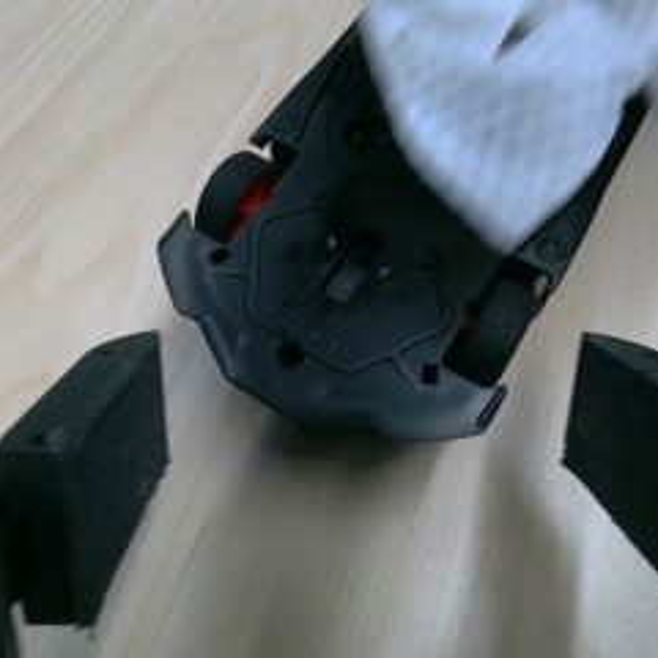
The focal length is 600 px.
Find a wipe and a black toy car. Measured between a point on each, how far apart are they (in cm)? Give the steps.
Wipe: at (511, 75), depth ≈ 8.5 cm
Black toy car: at (360, 308), depth ≈ 9.6 cm
Difference across the image ≈ 3.9 cm
Depth difference = 9.6 - 8.5 = 1.1 cm
Straight-line distance = √(difference across the image² + depth difference²) = √(3.9² + 1.1²) = 4.1 cm
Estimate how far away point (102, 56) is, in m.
0.193
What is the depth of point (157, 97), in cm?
18.1
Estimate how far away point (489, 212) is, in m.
0.083
